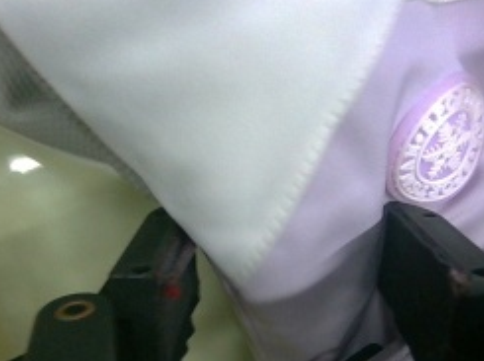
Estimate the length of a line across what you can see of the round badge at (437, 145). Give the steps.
Physical size ≈ 2.3 cm
Edge pixels: (432, 201), (443, 83)
Size in the image = √((443 - 432)² + (201 - 83)²) = 119 px
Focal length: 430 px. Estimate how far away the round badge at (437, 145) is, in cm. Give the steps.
Distance = focal length × physical size / size in the image = 430 × 2.3 / 119 = 8.3 cm
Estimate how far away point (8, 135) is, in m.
0.13
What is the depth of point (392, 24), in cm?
6.9
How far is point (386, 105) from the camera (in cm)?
7.4
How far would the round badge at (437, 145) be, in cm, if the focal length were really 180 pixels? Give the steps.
Distance = focal length × physical size / size in the image = 180 × 2.3 / 119 = 3.5 cm
